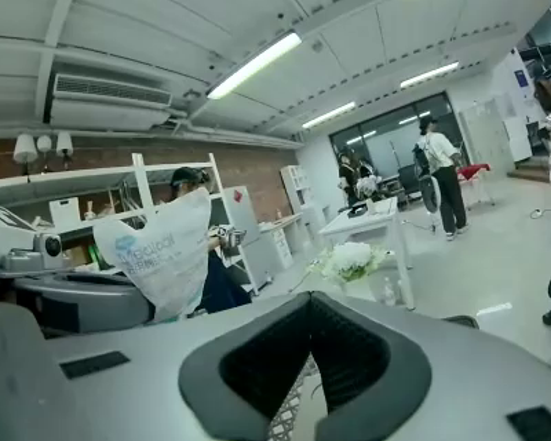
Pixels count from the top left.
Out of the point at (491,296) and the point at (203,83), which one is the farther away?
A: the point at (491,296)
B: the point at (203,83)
B

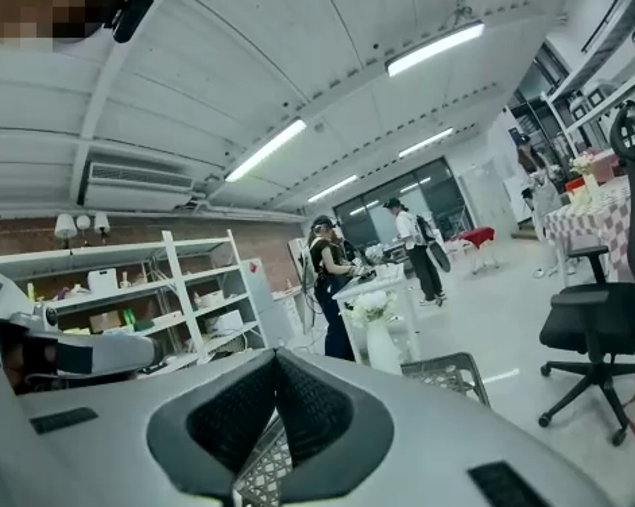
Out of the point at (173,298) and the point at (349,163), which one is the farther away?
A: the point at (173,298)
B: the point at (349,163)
B

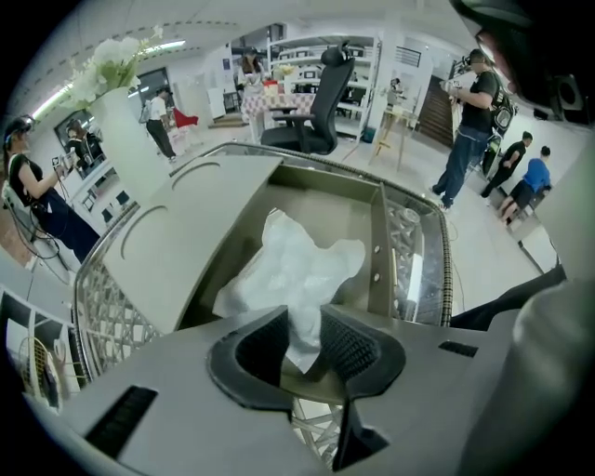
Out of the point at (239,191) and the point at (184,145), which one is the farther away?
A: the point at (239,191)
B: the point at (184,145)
B

